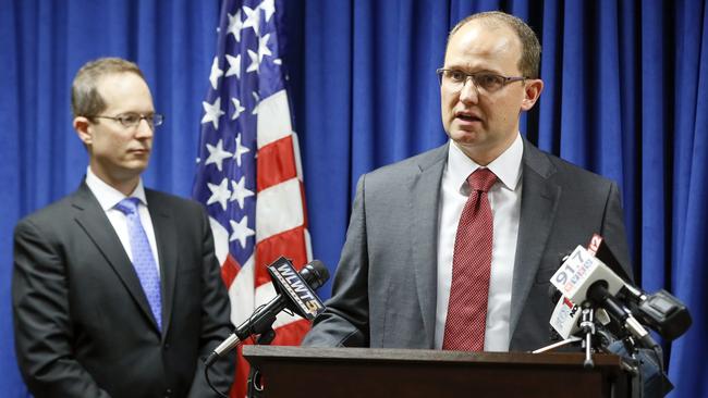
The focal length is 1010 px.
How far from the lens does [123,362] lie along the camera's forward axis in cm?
338

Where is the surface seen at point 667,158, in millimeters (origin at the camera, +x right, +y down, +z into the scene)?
(1310, -171, 4227)

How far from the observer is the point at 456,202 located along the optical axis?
9.18 ft

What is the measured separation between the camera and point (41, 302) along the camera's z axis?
333 cm

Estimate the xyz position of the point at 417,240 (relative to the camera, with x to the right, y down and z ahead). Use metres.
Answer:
(0.17, 0.11, 2.73)

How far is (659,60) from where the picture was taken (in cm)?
417

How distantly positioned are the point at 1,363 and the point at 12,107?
1.21 meters

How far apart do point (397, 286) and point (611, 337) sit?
29.2 inches

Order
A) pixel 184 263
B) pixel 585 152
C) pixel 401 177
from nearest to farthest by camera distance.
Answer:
1. pixel 401 177
2. pixel 184 263
3. pixel 585 152

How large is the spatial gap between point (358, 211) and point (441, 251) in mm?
290

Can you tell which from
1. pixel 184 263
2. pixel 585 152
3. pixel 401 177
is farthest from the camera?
pixel 585 152

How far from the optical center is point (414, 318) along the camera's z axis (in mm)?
2684

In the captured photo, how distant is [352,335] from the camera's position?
8.80 feet

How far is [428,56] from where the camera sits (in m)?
4.52

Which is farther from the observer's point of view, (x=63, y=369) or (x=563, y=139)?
(x=563, y=139)

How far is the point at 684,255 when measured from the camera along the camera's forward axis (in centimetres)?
398

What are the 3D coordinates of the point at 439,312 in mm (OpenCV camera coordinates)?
(226, 301, 2674)

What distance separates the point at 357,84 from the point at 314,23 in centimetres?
37

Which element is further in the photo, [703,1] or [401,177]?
[703,1]

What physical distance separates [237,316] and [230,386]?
0.84 metres

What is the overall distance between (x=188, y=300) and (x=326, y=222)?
117 centimetres

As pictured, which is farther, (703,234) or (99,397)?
(703,234)

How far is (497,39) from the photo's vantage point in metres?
2.76
